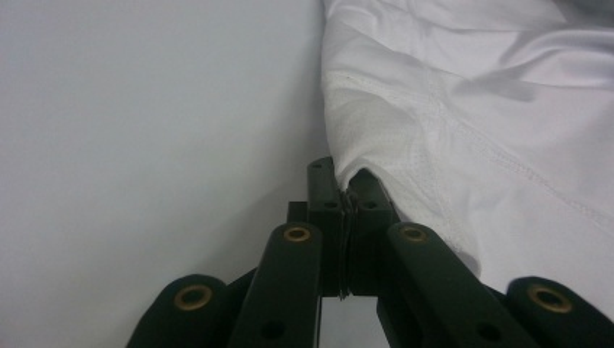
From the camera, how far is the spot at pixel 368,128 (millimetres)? 131 millimetres
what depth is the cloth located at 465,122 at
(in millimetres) 173 millimetres
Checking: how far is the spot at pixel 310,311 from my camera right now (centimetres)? 5.3 centimetres
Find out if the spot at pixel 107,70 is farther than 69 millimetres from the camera yes
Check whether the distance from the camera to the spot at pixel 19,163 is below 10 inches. yes
